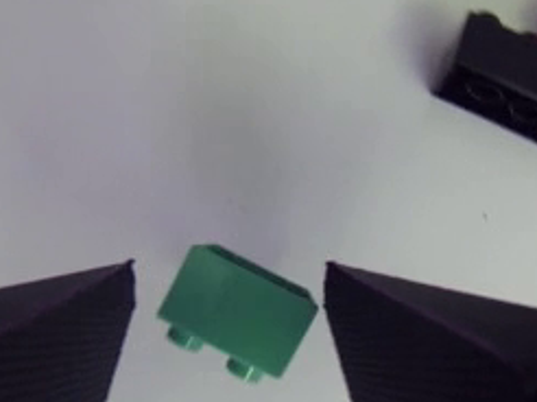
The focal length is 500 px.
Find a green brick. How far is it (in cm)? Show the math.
Pixel: (239, 311)
Opposite edges: (173, 283), (298, 346)
Apparent size = sqrt((298 - 173)^2 + (346 - 283)^2) = 140 px
Real size ≈ 3.7 cm
Depth = focal length * real size / apparent size = 500 * 3.7 / 140 = 13.2 cm
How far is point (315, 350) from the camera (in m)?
0.148
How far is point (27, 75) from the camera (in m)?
0.187
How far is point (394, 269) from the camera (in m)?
0.150
